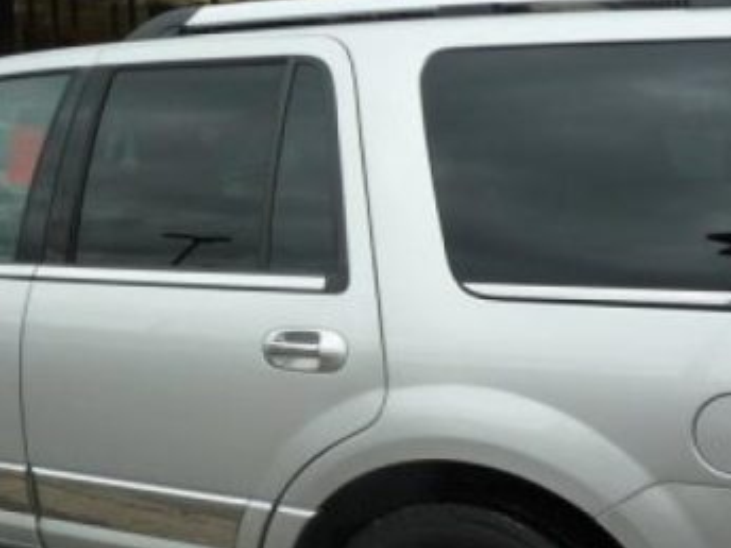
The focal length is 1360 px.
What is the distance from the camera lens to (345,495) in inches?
125

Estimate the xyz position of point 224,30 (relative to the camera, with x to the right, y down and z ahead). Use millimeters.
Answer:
(-384, -658, 3723)

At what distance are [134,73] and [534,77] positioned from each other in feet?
3.76

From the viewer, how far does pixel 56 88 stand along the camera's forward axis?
12.4 ft

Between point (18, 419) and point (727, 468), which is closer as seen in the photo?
point (727, 468)

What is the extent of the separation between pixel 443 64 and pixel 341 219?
1.42ft

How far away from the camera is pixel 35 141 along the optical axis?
3.78 meters

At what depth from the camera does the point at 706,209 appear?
2.85 m

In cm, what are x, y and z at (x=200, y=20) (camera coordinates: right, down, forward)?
(-45, -69, 372)

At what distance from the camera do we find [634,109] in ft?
9.76

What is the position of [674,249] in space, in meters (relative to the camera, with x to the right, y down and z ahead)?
(0.64, -0.05, 2.85)

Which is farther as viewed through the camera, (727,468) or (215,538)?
(215,538)

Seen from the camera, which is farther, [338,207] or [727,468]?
[338,207]

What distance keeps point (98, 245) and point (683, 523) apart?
169 centimetres

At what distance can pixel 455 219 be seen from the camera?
10.1 feet

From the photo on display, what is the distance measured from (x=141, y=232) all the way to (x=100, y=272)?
0.49ft

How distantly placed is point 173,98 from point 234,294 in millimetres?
609

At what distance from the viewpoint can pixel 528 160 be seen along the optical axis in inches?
121

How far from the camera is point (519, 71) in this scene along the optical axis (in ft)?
10.2

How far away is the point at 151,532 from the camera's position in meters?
3.45

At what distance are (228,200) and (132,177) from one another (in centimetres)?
34
